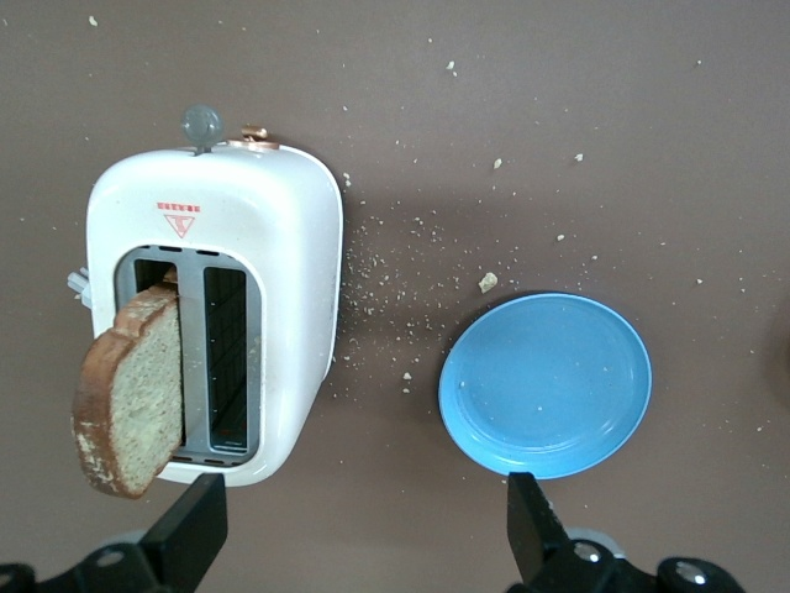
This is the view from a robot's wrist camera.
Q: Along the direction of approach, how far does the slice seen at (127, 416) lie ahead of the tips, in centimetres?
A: 8.5cm.
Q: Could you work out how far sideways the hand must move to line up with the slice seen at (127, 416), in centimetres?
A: 13.3cm left.
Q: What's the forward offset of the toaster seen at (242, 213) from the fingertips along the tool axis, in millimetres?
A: 109mm.
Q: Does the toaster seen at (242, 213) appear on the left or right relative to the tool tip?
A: Left.
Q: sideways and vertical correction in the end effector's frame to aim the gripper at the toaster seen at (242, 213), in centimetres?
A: 7.6cm left; 10.2cm up.
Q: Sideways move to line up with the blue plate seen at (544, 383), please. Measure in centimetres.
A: 15.2cm right.
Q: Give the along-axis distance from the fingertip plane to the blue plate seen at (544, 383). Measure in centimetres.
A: 30.1cm.
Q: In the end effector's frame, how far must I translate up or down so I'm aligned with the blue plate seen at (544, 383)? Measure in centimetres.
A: 4.4cm down.
